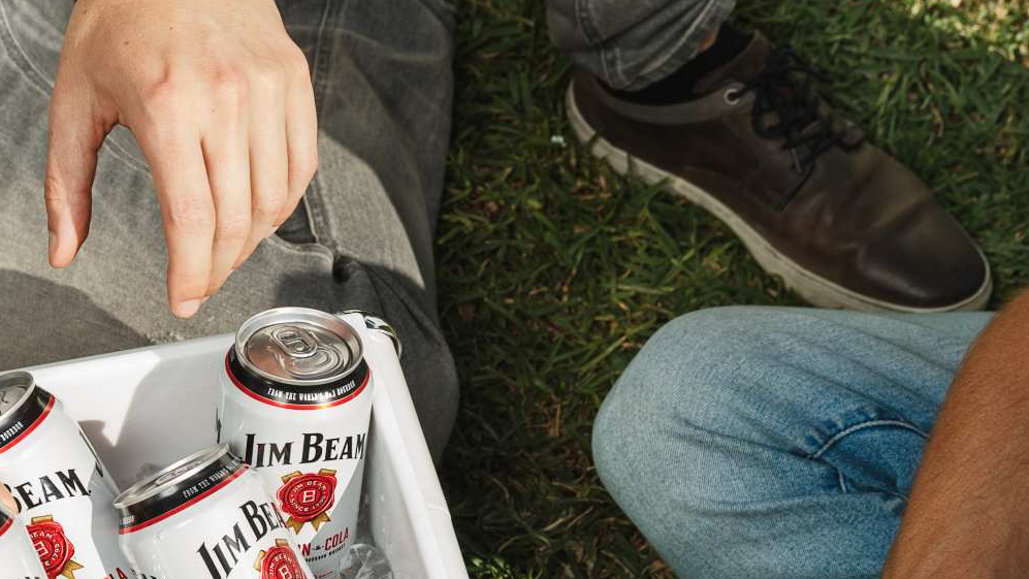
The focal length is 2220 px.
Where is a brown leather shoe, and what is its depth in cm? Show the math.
Position in the image: (792, 187)
Opposite edges: (574, 71), (990, 293)
Span in pixels = sqrt((990 - 574)^2 + (293 - 71)^2) = 472 px
True span: about 27.1 cm
Depth = focal length * true span / span in pixels = 2220 * 27.1 / 472 = 127.5 cm
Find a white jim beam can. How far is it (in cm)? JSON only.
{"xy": [59, 512], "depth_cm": 88.4}
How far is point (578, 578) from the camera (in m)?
1.172
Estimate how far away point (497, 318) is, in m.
1.274
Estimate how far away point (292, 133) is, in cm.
90.6
